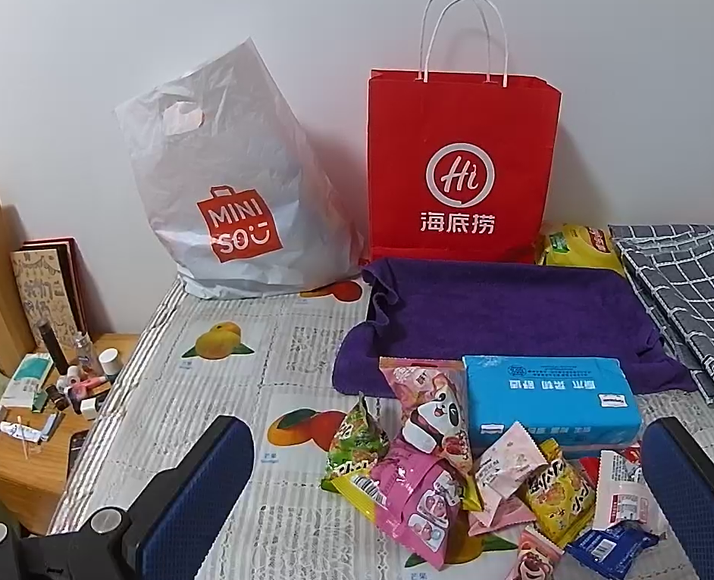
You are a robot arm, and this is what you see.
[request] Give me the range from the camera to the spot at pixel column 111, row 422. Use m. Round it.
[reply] Around 0.43 m.
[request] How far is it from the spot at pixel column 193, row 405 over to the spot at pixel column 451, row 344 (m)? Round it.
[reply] Approximately 0.29 m.
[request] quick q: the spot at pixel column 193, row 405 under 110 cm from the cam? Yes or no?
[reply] yes
